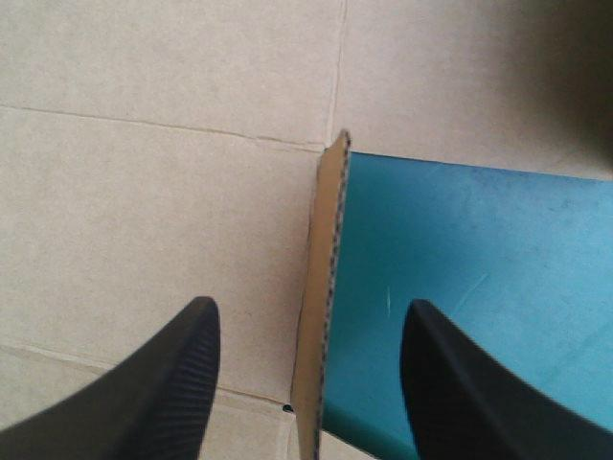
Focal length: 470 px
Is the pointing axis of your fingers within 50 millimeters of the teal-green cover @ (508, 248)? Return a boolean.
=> False
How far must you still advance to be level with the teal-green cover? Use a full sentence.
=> Along the gripper's pointing direction, the teal-green cover lies ahead of the fingertips by 51 millimeters.
